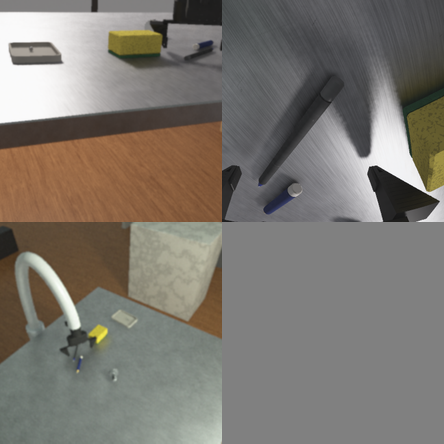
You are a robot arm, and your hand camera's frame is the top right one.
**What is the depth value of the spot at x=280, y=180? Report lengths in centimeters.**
13.9

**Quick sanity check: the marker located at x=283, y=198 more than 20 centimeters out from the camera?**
nope

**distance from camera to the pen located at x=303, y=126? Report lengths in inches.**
3.7

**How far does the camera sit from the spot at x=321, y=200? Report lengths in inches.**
6.6

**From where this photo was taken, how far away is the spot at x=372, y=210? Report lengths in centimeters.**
20.2

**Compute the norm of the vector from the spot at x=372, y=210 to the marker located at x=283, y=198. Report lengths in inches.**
5.2

